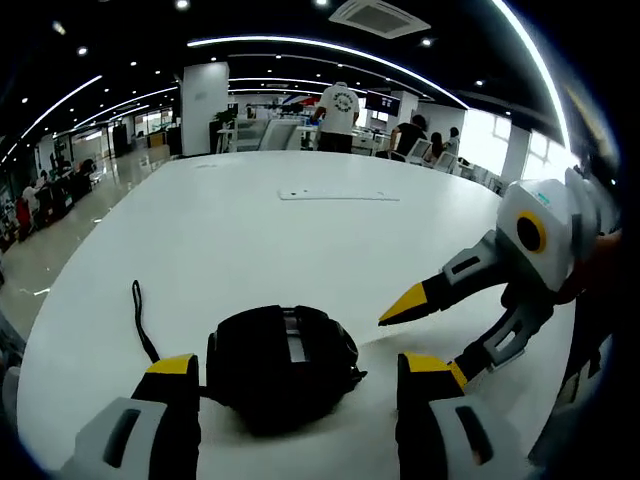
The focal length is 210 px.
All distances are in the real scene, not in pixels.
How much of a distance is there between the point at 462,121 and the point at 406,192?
6335mm

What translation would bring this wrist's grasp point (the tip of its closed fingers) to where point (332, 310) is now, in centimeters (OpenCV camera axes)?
(1.8, -0.1, 9.1)

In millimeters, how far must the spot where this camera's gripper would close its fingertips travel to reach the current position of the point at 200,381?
104

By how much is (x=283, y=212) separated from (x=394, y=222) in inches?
8.06

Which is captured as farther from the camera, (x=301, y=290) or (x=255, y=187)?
(x=255, y=187)

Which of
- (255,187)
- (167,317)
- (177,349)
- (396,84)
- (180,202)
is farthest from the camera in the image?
(396,84)

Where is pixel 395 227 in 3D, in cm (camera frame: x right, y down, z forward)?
(15.2, -4.5, 35.8)

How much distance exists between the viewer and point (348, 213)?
383 mm

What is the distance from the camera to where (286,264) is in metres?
0.256

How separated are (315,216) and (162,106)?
6.320 meters

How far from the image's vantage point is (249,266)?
24.8 cm

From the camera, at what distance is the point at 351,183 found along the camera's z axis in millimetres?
530

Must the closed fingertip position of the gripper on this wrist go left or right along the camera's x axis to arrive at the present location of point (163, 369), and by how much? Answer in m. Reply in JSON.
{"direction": "left", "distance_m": 0.081}

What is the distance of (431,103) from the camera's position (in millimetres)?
4607

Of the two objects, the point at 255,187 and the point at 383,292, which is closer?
the point at 383,292

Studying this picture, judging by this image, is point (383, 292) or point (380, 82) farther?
point (380, 82)

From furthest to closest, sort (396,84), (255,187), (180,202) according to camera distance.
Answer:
(396,84), (255,187), (180,202)

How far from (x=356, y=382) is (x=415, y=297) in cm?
8.5

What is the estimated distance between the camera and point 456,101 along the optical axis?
12.152ft

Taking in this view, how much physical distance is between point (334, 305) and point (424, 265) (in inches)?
6.26

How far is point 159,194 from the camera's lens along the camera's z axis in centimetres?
41.9

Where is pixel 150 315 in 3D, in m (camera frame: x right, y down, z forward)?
(-0.169, 0.066, 0.171)

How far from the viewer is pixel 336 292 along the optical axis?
0.744 ft

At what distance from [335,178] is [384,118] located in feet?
20.566

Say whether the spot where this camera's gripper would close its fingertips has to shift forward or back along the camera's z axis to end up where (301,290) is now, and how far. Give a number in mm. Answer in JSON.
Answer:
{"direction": "forward", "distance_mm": 109}

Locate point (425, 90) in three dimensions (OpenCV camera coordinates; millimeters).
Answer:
(3207, -4535, 3978)

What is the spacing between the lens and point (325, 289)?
229mm
